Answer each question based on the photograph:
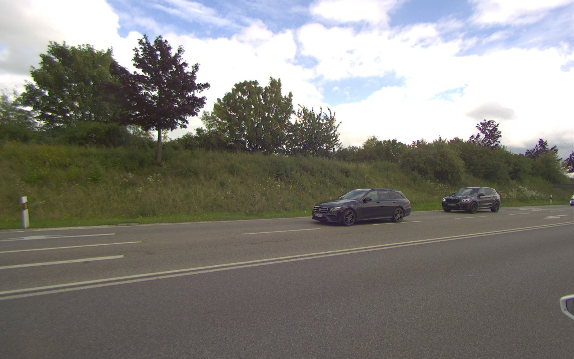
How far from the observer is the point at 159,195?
52.7 feet

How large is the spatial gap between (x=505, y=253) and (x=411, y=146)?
85.4 feet

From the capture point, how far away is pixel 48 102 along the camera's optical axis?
2122 cm

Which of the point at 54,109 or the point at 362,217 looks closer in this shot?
the point at 362,217

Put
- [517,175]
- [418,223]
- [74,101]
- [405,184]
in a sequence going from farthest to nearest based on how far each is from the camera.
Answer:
[517,175]
[405,184]
[74,101]
[418,223]

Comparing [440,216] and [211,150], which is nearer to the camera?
[440,216]

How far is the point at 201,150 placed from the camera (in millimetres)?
22277

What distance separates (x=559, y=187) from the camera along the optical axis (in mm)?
44830

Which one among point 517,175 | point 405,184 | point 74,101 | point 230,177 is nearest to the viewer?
point 230,177

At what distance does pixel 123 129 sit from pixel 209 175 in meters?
9.06

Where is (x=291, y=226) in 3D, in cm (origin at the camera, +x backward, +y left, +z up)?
(-1059, -10, -157)

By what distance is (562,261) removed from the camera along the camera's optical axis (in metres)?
6.02

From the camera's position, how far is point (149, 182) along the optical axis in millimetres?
17002

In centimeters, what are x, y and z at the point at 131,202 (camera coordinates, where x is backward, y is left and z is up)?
(-1525, 814, -105)

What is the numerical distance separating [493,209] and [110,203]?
23011 mm

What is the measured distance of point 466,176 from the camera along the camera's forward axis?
33571 millimetres

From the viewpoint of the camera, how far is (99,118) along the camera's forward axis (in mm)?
24221

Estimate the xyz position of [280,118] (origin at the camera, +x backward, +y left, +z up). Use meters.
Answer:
(-28.04, 0.82, 5.78)

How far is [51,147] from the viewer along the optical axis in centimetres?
1685

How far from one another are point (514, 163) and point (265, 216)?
41.4 meters

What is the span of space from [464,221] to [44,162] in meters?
21.6

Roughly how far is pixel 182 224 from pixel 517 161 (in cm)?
4598
